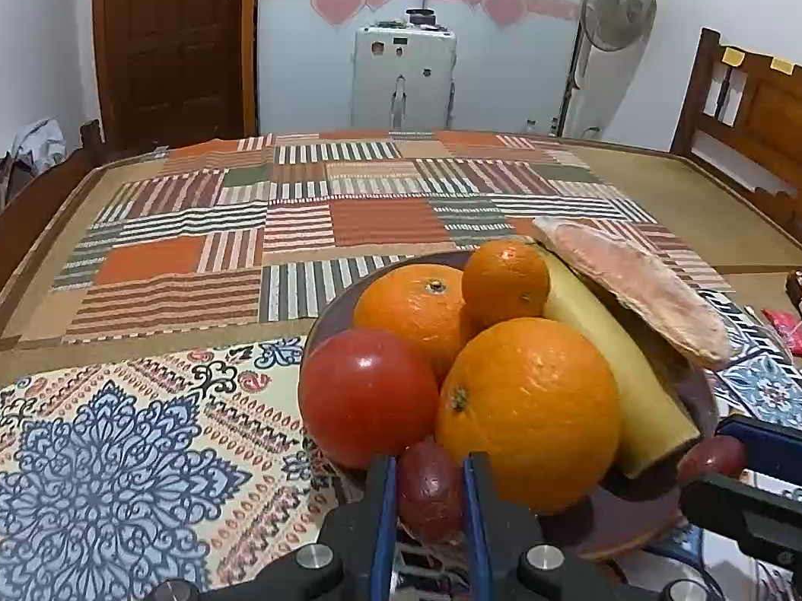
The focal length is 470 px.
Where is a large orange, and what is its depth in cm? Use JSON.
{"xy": [530, 392], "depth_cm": 13.2}
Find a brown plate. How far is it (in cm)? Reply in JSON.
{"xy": [623, 512], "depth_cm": 16.4}
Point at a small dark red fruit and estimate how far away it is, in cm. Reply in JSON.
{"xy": [429, 478], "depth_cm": 12.1}
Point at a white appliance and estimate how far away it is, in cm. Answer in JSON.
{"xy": [403, 66], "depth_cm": 144.8}
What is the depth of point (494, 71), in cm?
186.9
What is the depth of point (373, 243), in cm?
70.3
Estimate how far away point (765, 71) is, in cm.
100.3
